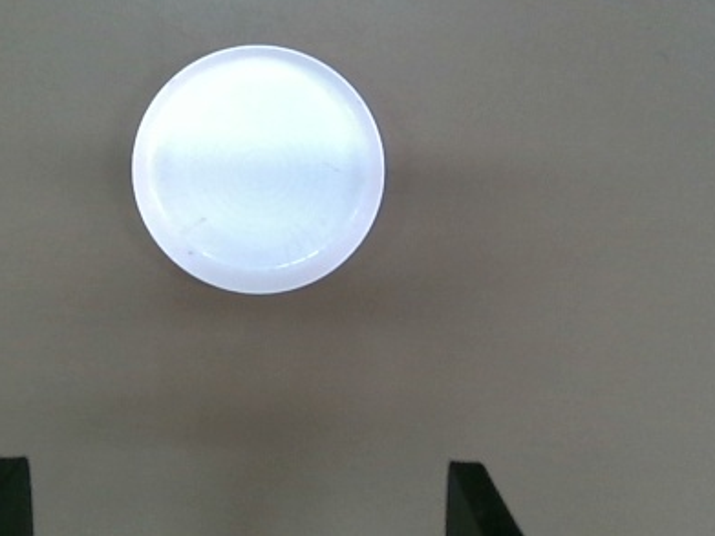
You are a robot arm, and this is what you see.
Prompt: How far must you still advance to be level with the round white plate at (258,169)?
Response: Approximately 14.6 inches

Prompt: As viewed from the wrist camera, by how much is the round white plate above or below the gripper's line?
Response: Up: 2.2 inches

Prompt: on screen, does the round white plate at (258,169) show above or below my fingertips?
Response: Above

